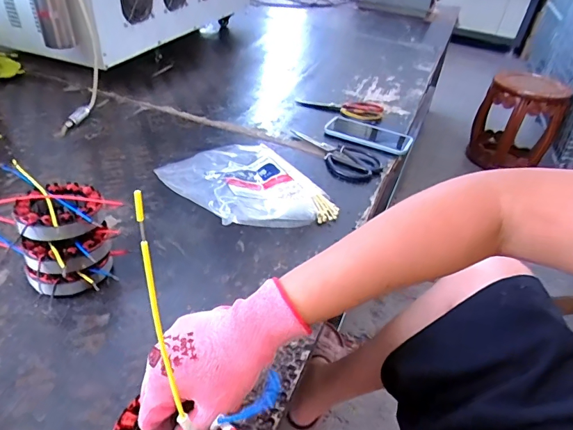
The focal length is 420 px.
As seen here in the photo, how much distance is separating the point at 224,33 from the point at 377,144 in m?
0.842

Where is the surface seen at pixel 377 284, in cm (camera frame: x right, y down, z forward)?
(6.8, 5.2, 30.9)

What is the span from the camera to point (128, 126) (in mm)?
794

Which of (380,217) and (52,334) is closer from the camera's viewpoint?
(380,217)

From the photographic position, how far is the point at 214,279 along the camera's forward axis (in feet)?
1.678

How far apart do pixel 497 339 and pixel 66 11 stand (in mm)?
923

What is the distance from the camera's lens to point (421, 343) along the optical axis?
572mm

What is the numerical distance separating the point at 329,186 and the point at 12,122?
619 mm

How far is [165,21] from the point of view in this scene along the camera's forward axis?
3.423 feet

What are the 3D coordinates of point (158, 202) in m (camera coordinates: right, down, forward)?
(-0.190, -0.019, 0.623)

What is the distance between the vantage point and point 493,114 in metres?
1.779

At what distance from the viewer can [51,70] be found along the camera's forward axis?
949mm

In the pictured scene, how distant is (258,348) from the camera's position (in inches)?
11.39

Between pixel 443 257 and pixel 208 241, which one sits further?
pixel 208 241

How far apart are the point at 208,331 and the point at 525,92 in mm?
1755

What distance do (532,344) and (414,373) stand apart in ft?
0.470

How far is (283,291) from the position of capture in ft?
0.981

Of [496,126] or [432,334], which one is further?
[496,126]

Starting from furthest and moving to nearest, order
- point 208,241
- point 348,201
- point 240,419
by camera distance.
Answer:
point 348,201 → point 208,241 → point 240,419

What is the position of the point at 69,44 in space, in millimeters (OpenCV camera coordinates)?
(-434, -341, 837)

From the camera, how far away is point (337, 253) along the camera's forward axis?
0.319 metres

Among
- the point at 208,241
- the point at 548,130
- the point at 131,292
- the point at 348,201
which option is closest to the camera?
the point at 131,292

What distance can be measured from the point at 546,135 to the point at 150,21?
165.6cm
